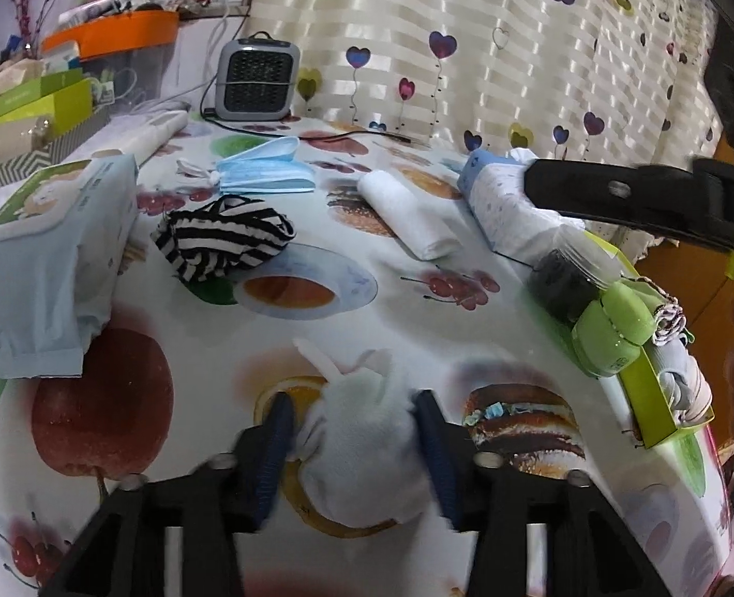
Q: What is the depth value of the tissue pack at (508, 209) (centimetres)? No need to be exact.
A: It's roughly 25 cm from the lens.
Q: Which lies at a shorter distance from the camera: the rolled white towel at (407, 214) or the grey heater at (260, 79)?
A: Closer: the rolled white towel
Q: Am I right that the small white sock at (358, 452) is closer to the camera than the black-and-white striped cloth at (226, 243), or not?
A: yes
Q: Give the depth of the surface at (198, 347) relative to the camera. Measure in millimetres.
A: The camera is 135 mm from the surface at (198, 347).
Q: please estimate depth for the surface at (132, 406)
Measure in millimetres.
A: Maybe 104 mm.
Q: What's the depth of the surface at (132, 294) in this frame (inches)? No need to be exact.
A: About 6 in.
